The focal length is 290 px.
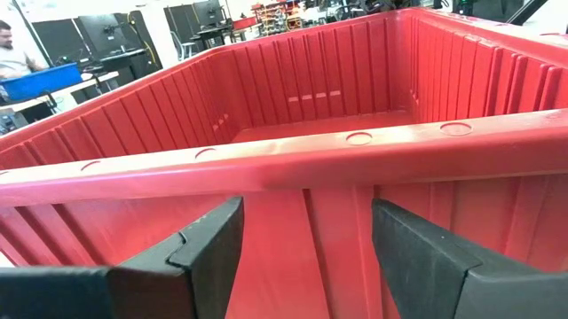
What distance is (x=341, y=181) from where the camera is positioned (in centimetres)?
11.0

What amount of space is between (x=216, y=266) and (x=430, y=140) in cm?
8.0

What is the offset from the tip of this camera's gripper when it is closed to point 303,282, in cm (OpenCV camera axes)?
(-0.1, 4.5, 4.2)

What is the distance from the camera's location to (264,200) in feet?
0.416

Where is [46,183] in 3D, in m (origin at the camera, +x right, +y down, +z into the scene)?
(-0.112, 0.010, 0.133)

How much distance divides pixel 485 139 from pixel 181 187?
0.381 ft

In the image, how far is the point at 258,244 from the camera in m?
0.142

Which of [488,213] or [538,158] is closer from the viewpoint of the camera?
[538,158]

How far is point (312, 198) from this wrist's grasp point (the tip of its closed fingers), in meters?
0.014

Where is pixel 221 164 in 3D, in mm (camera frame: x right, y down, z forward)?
(-26, 1, 115)

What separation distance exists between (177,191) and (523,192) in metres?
0.140

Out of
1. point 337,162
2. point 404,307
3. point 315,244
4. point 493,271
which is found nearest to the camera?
point 493,271

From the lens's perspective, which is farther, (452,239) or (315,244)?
(315,244)

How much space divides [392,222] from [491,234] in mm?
68

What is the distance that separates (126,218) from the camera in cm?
14.8

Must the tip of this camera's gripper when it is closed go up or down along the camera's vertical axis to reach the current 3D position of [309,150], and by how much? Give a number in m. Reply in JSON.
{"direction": "up", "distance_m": 0.023}

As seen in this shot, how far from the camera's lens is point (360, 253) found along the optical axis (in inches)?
5.36

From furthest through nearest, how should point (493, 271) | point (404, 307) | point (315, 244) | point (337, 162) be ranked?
point (315, 244), point (337, 162), point (404, 307), point (493, 271)

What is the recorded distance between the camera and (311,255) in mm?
141

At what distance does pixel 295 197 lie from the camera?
123 mm

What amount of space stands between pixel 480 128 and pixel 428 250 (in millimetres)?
56

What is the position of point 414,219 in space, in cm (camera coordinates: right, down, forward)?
(3.8, 1.7, 8.5)

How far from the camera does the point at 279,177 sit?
0.113 m

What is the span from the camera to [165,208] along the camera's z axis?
0.460 feet

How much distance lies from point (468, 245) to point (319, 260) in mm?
83

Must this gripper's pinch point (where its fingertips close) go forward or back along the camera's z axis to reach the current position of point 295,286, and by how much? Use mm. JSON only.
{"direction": "forward", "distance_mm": 45}
